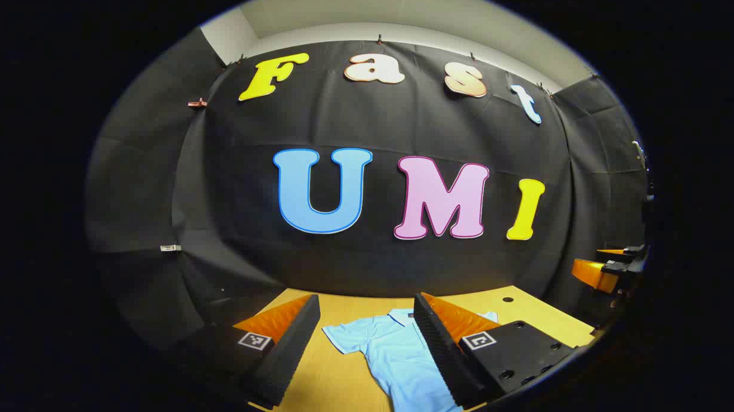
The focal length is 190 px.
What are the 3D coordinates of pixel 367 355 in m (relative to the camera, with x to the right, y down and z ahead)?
(0.002, 0.411, 0.327)

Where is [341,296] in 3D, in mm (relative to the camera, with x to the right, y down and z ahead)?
(-100, 410, 676)

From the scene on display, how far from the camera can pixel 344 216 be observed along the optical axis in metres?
0.60

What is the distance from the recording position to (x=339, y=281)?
660mm

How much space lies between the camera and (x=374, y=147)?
0.60 m

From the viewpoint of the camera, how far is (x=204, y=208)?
0.55 m

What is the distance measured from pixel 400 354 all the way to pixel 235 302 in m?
0.67

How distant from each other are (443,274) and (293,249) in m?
0.56

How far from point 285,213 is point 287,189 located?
93 mm

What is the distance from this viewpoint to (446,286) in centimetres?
64.9

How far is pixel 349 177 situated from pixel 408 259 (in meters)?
0.38

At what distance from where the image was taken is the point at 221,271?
54.7cm

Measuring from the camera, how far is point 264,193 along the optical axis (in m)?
0.59

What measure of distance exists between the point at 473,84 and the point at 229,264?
4.371 feet

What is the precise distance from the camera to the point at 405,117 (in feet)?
1.97

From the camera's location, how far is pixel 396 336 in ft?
1.35

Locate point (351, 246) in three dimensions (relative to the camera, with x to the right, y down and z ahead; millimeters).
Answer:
(-52, 155, 621)

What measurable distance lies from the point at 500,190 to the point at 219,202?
1.10 metres
